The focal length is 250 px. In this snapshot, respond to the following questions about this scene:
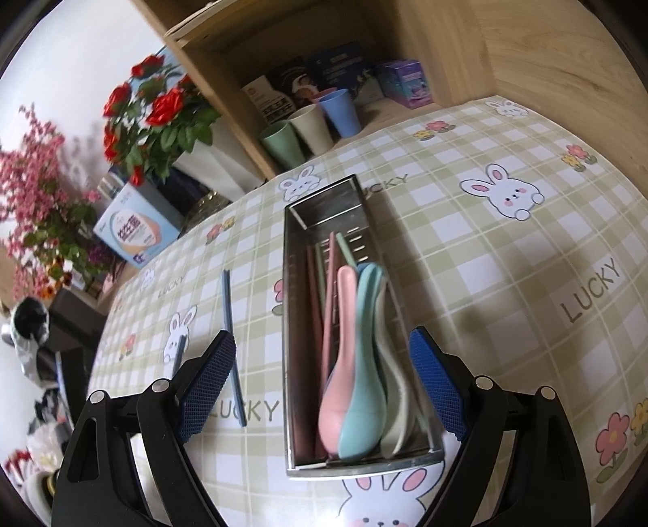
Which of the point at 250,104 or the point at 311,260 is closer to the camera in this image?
the point at 311,260

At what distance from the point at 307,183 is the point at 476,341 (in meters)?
0.348

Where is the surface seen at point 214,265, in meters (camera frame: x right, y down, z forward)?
(-0.173, -0.006, 0.388)

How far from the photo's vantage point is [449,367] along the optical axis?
7.8 cm

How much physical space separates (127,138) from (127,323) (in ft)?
1.373

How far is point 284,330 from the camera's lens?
0.624 feet

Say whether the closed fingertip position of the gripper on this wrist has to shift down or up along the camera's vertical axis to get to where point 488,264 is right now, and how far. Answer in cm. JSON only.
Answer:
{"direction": "up", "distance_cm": 4.1}

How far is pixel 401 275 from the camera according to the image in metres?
0.219

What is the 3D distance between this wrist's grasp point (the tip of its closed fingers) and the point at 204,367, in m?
0.064

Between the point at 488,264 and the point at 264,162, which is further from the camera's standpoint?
the point at 264,162

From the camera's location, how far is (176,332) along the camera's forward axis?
335 millimetres

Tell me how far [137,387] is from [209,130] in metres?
0.454

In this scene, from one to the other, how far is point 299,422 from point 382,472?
6.8 centimetres

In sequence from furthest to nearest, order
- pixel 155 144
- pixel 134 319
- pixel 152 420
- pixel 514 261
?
1. pixel 134 319
2. pixel 155 144
3. pixel 514 261
4. pixel 152 420

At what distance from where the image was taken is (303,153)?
1.698 ft

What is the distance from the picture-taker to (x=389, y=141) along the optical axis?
37.7 centimetres

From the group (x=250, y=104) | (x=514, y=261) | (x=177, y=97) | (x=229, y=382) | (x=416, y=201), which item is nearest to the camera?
(x=514, y=261)

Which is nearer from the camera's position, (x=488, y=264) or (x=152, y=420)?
(x=152, y=420)

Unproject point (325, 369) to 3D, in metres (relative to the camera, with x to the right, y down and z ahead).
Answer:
(0.005, 0.078, 0.186)

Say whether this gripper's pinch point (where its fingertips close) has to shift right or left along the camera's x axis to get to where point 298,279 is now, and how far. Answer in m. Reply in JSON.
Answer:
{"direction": "left", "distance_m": 0.021}

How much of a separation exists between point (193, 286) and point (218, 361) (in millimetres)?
338

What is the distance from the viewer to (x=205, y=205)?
0.699 m

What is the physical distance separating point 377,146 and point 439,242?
0.806 feet

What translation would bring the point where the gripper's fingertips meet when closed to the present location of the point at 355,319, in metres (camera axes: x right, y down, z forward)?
(0.026, 0.001, 0.056)

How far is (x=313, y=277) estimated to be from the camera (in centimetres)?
26.6

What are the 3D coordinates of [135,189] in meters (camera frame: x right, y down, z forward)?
(-0.507, -0.220, 0.524)

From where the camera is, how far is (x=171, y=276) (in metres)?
0.463
